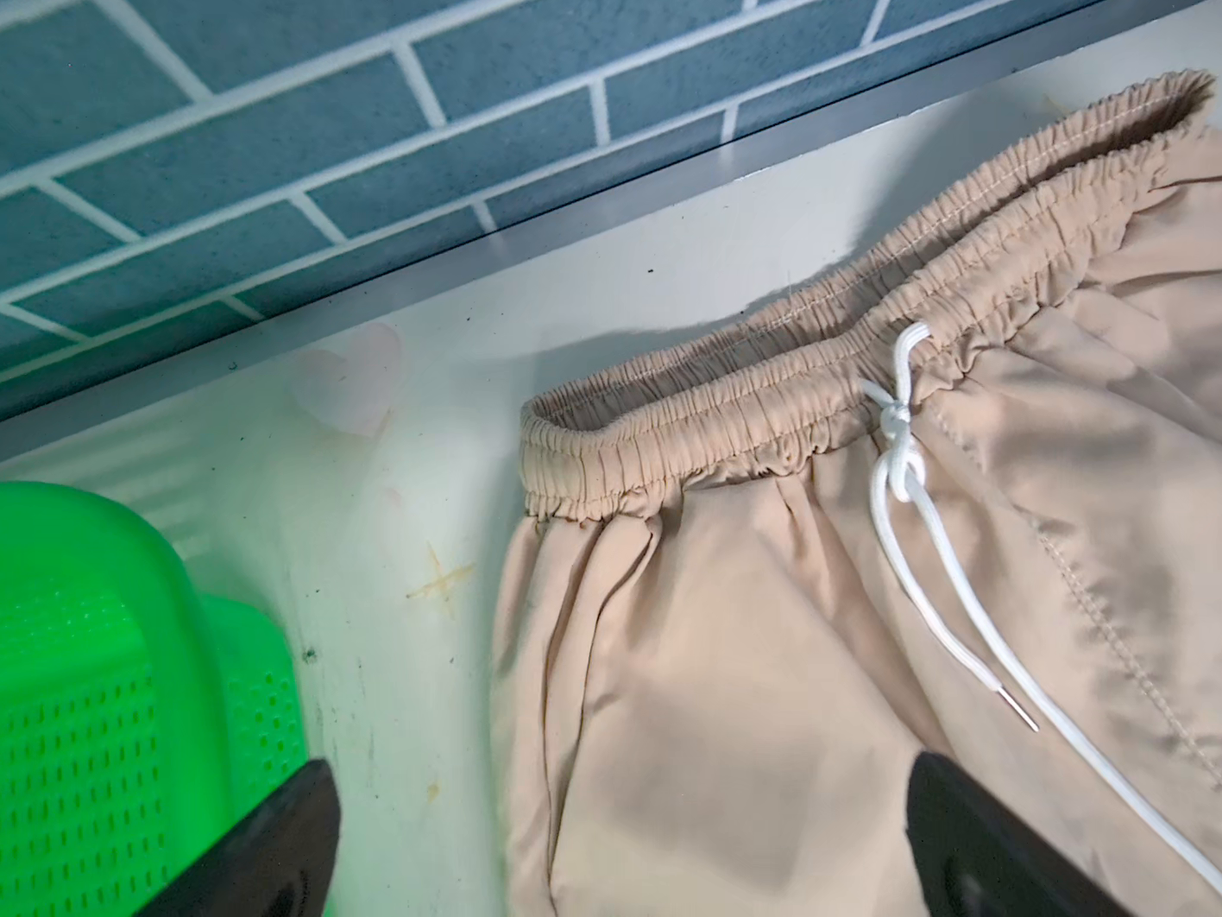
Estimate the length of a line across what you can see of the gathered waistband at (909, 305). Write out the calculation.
Actual size: about 29.0 cm
Opposite edges: (527, 507), (1162, 172)
Size in pixels = sqrt((1162 - 527)^2 + (507 - 172)^2) = 718 px
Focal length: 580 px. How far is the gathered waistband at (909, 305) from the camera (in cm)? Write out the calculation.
Distance from the camera = focal length * actual size / size in pixels = 580 * 29.0 / 718 = 23.4 cm
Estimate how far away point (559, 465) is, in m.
0.225
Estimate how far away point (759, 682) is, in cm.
22.5
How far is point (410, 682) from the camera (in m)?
0.237
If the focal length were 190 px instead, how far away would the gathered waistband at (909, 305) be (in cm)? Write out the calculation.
Distance from the camera = focal length * actual size / size in pixels = 190 * 29.0 / 718 = 7.7 cm
